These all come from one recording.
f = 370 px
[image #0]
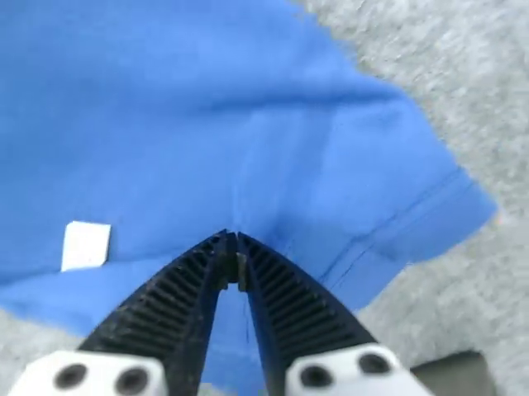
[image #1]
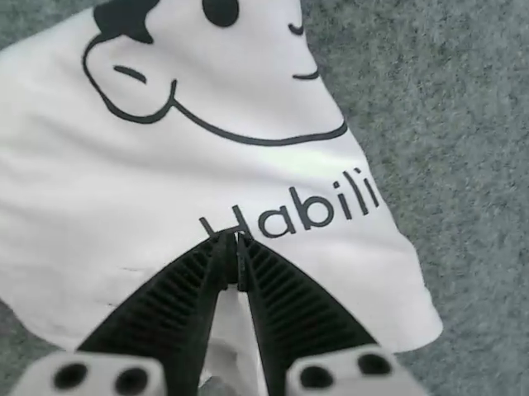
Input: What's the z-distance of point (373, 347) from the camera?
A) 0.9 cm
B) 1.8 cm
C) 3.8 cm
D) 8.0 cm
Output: D)
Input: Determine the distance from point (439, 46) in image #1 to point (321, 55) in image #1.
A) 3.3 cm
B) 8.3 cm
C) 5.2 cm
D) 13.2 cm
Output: C)
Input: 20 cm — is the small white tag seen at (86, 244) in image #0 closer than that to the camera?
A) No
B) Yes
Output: B)
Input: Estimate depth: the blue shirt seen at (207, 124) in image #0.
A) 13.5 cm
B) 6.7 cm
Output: A)
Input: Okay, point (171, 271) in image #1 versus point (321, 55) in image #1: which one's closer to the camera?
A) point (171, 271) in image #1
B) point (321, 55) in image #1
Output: A)
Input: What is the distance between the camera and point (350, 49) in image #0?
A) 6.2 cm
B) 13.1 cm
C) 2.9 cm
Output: B)
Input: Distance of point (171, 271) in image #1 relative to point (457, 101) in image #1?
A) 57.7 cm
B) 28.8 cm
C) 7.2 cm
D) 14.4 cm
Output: D)
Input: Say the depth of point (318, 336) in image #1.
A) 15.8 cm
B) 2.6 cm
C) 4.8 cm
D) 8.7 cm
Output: D)
